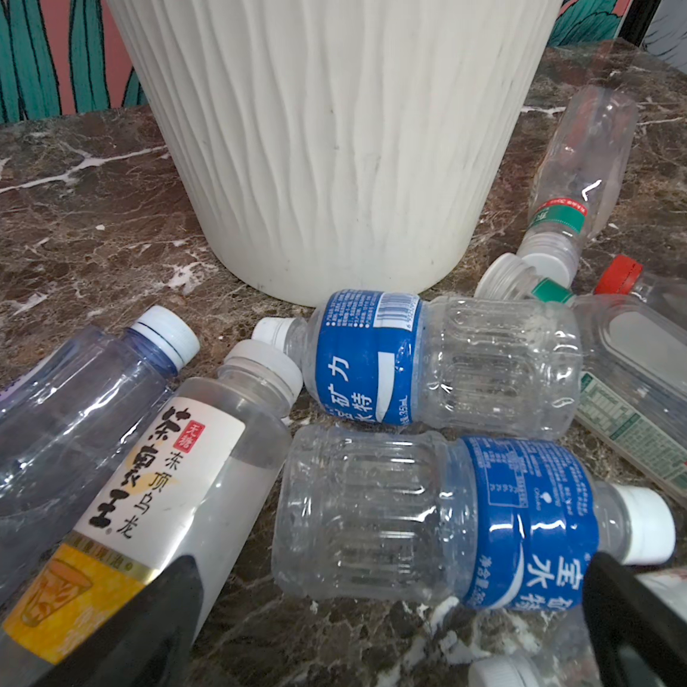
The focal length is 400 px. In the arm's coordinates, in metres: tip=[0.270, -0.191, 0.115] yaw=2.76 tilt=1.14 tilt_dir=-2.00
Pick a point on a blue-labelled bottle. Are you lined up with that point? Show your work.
Blue-labelled bottle: at (527, 520)
Spot straight below the gripper: (364, 628)
Gap right in the image ≈ 0.055 m
Gap up in the image ≈ 0.024 m
Image right, in the arm's axes = (cos(yaw), sin(yaw)) = (cos(2.76), sin(2.76)) = (-0.928, 0.372)
Image up, in the arm's axes = (-sin(yaw), cos(yaw)) = (-0.372, -0.928)
Move = gap right * image right + gap up * image up = 0.055 * (-0.928, 0.372) + 0.024 * (-0.372, -0.928) = (-0.060, -0.002) m
Target = tip + move = (0.270, -0.191) + (-0.060, -0.002) = (0.210, -0.193) m
Length of the move = sqrt((-0.060)^2 + (-0.002)^2) = 0.060 m
Lined up (within 0.02 m)? 0.060 >= 0.02, so no
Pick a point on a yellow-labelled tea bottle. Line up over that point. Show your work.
Yellow-labelled tea bottle: at (150, 495)
Spot straight below the gripper: (364, 628)
Gap right in the image ≈ -0.079 m
Gap up in the image ≈ 0.032 m
Image right, in the arm's axes = (cos(yaw), sin(yaw)) = (cos(2.76), sin(2.76)) = (-0.928, 0.372)
Image up, in the arm's axes = (-sin(yaw), cos(yaw)) = (-0.372, -0.928)
Move = gap right * image right + gap up * image up = -0.079 * (-0.928, 0.372) + 0.032 * (-0.372, -0.928) = (0.061, -0.059) m
Target = tip + move = (0.270, -0.191) + (0.061, -0.059) = (0.331, -0.250) m
Length of the move = sqrt(0.061^2 + (-0.059)^2) = 0.085 m
Lined up already (within 0.02 m)? 0.085 >= 0.02, so no
